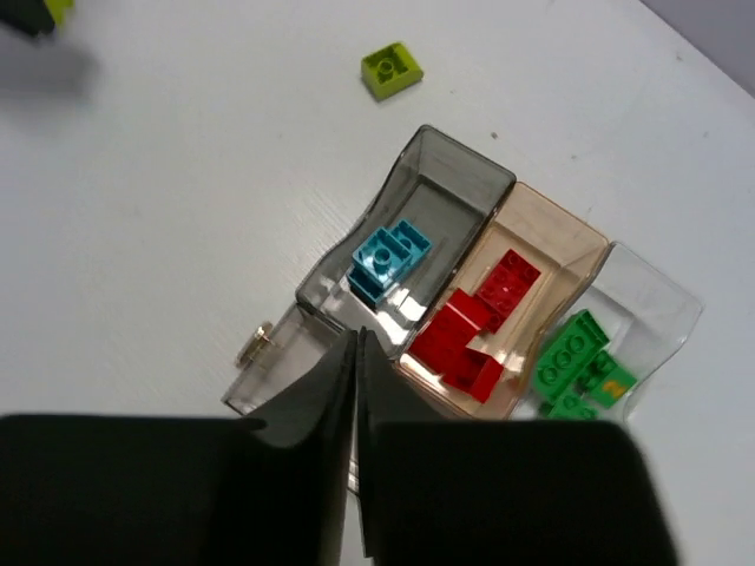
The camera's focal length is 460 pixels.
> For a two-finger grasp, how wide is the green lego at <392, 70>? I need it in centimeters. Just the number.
4.5
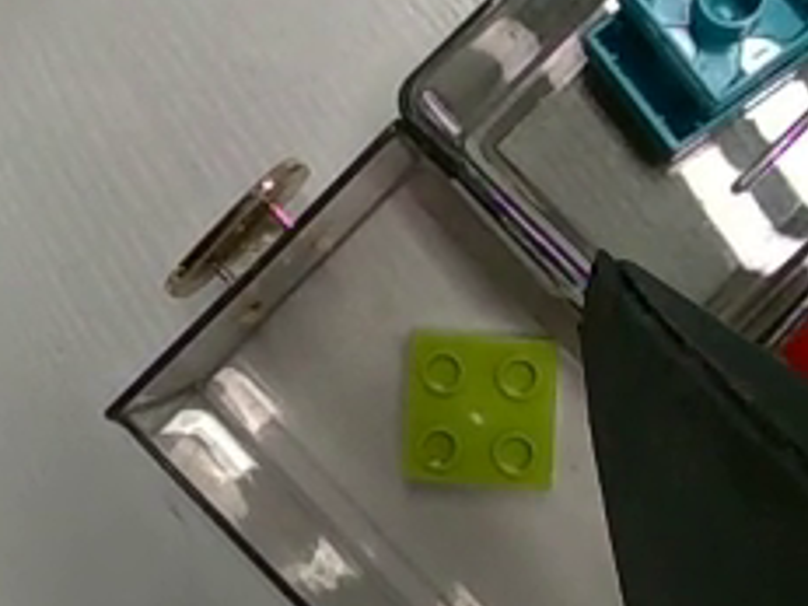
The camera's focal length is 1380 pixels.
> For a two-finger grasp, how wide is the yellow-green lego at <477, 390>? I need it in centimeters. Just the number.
3.1
